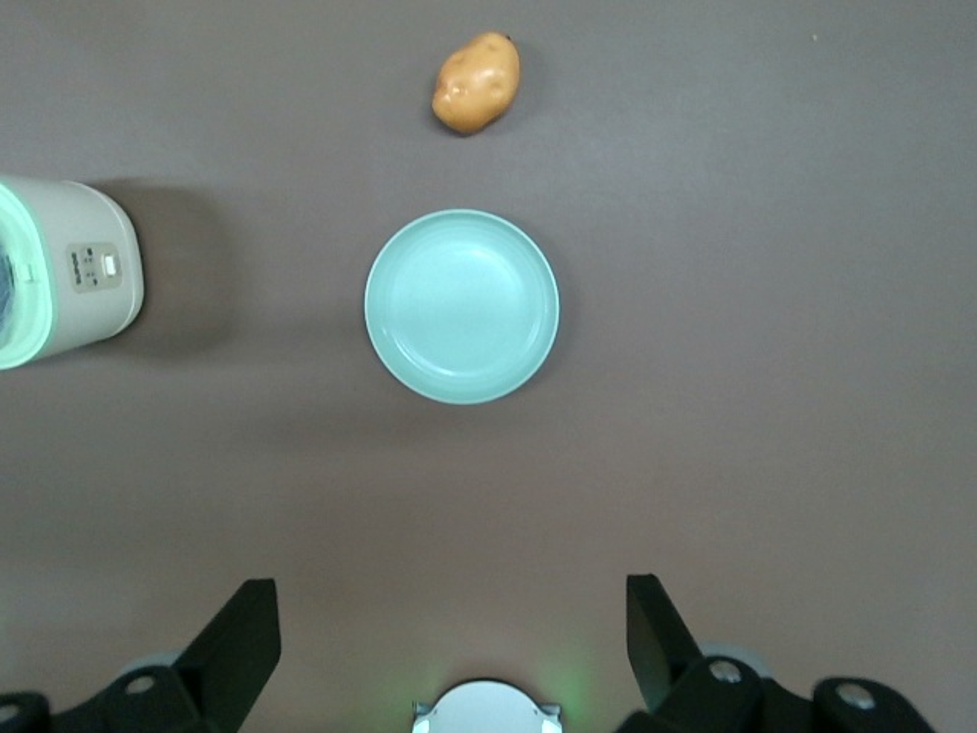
Verify: width of the plate located at <461, 306> > 10 cm? Yep
At what distance from the camera does the plate located at <461, 306> appear? 61.1 cm.
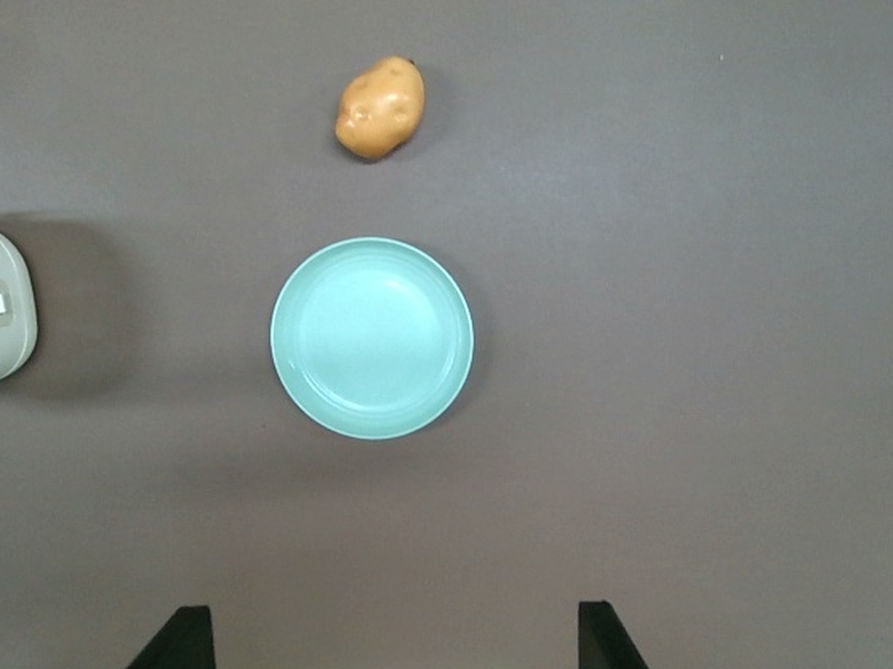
Verify: width of the pale green plate located at <372, 340> > 34 cm? Nope
At what distance from the camera does the pale green plate located at <372, 340> appear? 61.6 cm.
